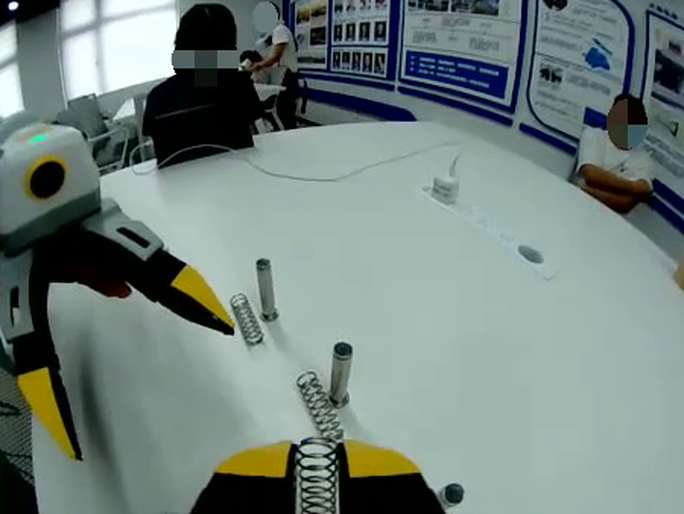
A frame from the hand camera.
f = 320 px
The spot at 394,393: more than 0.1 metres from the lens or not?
yes
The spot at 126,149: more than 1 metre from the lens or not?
yes
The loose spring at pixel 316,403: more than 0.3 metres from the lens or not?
no
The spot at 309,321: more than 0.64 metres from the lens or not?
no
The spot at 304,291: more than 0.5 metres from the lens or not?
no
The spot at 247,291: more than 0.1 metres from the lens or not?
yes
